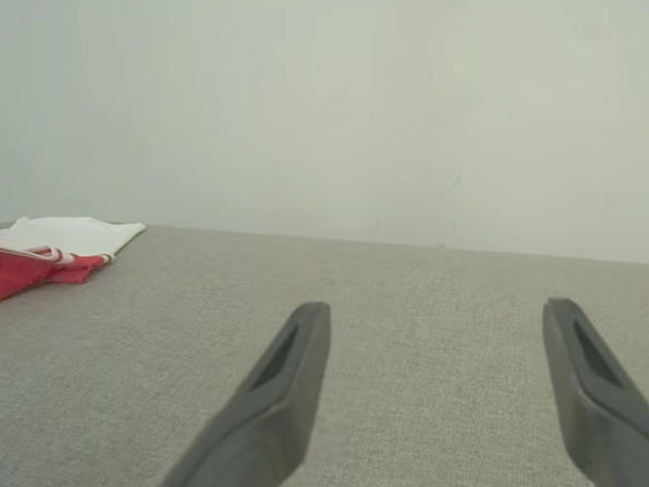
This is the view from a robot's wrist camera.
Operator: Say which is more distant from the camera: the surface at (559, 201) or the surface at (437, 439).
a: the surface at (437, 439)
b: the surface at (559, 201)
Robot: b
Operator: Work out how far the surface at (74, 379) is from the camera's viewpoint.
a: 33.8cm
b: 153.0cm
c: 325.6cm
d: 71.9cm
Robot: a
Operator: Depth reading at the surface at (524, 148)?
a: 113.9cm
b: 60.9cm
Robot: b
